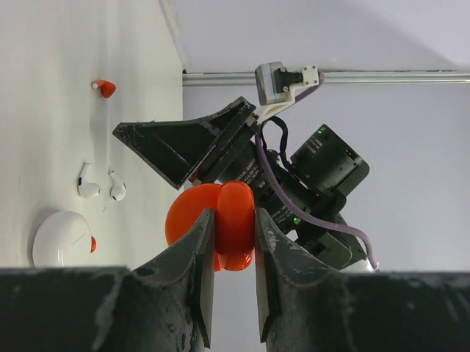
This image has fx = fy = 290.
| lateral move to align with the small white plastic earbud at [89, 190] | left 124 mm |
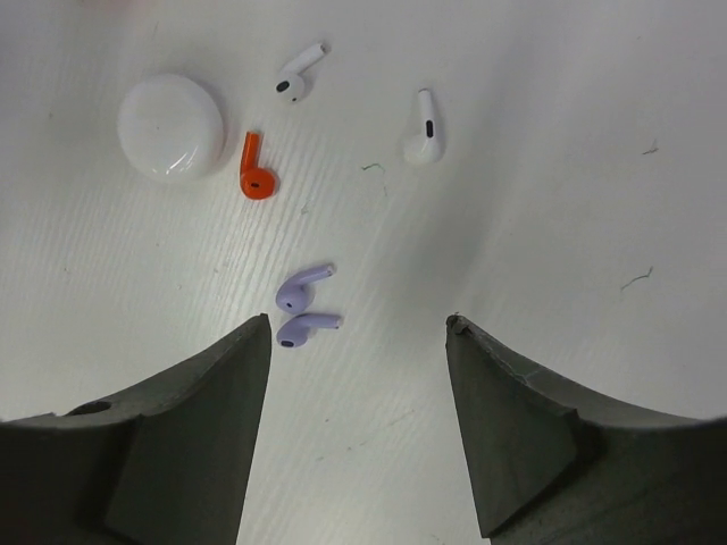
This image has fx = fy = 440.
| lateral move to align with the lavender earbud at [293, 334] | left 33 mm |
